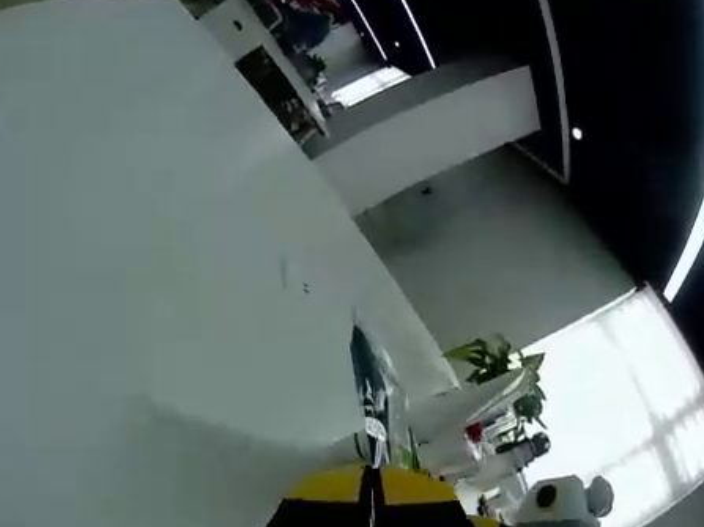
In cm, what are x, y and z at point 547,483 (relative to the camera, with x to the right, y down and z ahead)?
(16.9, 18.4, 20.3)

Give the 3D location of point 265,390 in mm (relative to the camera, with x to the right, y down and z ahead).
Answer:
(-67, 95, 233)

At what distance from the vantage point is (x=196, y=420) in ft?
0.518

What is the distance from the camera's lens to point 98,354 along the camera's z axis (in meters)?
0.122

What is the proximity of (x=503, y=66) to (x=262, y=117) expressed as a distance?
8.390 ft

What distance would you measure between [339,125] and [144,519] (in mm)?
2875

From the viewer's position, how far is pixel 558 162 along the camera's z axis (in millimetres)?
2913

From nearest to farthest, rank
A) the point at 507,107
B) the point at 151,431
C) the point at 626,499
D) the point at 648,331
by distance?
the point at 151,431 < the point at 626,499 < the point at 648,331 < the point at 507,107

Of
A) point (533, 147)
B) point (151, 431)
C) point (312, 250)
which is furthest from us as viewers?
point (533, 147)

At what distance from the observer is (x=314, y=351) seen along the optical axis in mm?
345

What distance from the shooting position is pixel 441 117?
2447mm

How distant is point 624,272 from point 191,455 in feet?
10.505

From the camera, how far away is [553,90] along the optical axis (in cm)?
233.8

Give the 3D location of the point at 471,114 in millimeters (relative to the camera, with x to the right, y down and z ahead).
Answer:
(959, -1274, 2446)

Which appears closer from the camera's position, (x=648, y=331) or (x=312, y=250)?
(x=312, y=250)

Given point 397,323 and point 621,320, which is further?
point 621,320

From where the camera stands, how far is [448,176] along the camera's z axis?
359.3 centimetres

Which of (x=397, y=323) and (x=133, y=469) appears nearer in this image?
(x=133, y=469)

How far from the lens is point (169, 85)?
32.0 centimetres

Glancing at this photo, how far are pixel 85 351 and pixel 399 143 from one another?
2705mm

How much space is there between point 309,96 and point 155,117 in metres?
2.486

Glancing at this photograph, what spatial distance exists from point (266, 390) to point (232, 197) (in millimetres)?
218

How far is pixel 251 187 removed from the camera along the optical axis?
0.416 m
